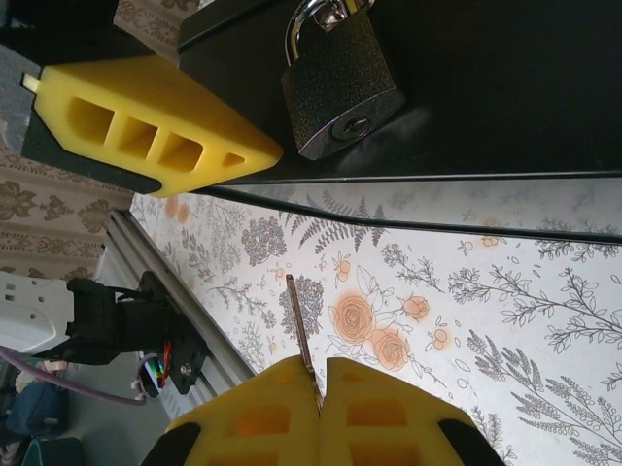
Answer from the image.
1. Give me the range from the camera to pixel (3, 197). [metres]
0.603m
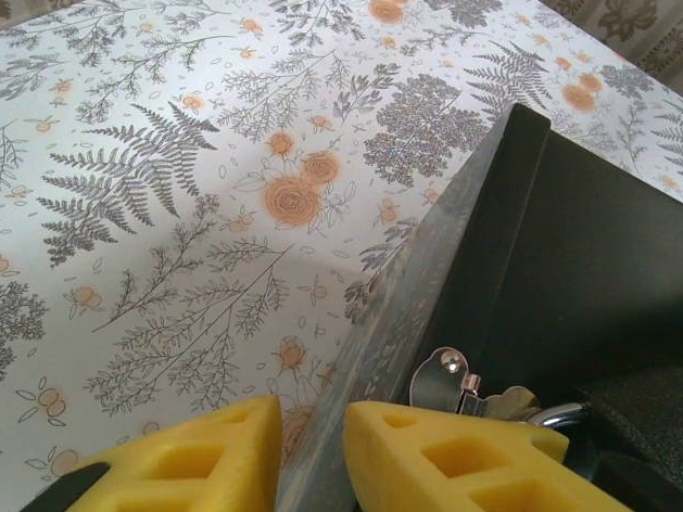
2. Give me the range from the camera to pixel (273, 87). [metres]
0.379m
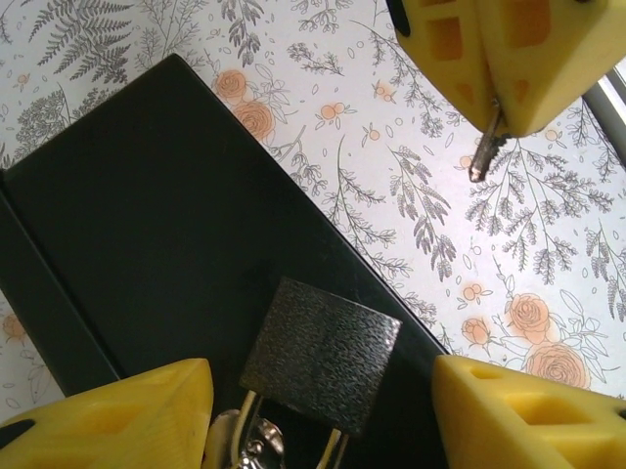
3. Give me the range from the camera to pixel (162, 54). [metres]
0.337m
